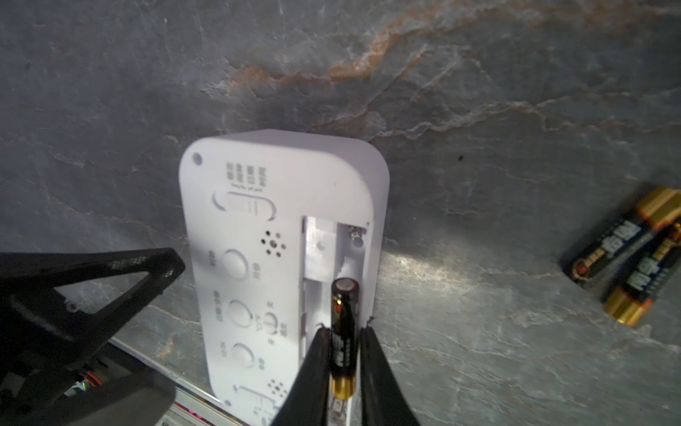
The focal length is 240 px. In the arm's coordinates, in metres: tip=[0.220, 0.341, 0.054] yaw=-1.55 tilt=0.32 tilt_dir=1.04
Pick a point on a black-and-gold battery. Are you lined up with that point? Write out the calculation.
Black-and-gold battery: at (346, 329)
Going straight down, the gripper lands at: (343, 343)
Gap right in the image ≈ 0.003 m
Gap up in the image ≈ 0.016 m
Image right, in the arm's axes = (cos(yaw), sin(yaw)) = (cos(-1.55), sin(-1.55)) = (0.021, -1.000)
Image up, in the arm's axes = (-sin(yaw), cos(yaw)) = (1.000, 0.021)
Move = gap right * image right + gap up * image up = 0.003 * (0.021, -1.000) + 0.016 * (1.000, 0.021) = (0.016, -0.003) m
Target = tip + move = (0.220, 0.341) + (0.016, -0.003) = (0.236, 0.338) m
Distance to move = sqrt(0.016^2 + (-0.003)^2) = 0.016 m
Lined up (within 0.02 m)? 0.016 < 0.02, so yes
